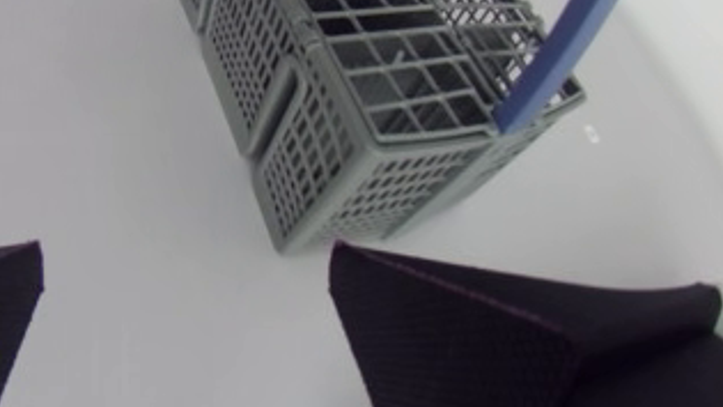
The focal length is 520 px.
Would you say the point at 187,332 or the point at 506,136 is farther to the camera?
the point at 187,332

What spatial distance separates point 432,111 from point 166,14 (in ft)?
0.715

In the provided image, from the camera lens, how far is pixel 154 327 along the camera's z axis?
23.5cm

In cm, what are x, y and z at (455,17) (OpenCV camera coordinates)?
(4.9, -8.6, 23.9)

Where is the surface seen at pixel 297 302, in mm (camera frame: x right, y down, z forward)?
(-32, 52, 273)

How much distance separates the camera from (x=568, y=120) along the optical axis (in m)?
0.452

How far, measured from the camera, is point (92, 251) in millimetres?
236

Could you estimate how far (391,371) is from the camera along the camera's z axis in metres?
0.086

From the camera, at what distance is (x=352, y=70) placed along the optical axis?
19.4cm

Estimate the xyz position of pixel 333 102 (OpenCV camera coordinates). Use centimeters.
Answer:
(-1.0, -3.8, 19.4)

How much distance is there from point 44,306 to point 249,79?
0.156 meters

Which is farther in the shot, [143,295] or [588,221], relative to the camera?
[588,221]

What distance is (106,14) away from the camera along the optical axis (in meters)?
0.300

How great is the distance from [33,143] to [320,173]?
6.38 inches

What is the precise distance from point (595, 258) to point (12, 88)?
431mm

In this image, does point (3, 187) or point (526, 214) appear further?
point (526, 214)

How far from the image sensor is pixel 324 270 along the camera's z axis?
0.946 feet

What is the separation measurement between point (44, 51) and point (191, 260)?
0.163m

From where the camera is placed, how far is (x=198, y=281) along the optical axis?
25.5 centimetres

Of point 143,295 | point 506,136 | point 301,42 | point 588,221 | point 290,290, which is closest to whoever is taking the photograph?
point 301,42

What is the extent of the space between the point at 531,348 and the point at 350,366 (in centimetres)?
22.7

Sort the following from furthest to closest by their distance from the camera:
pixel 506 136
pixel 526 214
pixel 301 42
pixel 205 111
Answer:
pixel 526 214 → pixel 205 111 → pixel 506 136 → pixel 301 42

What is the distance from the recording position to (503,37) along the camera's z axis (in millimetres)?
245
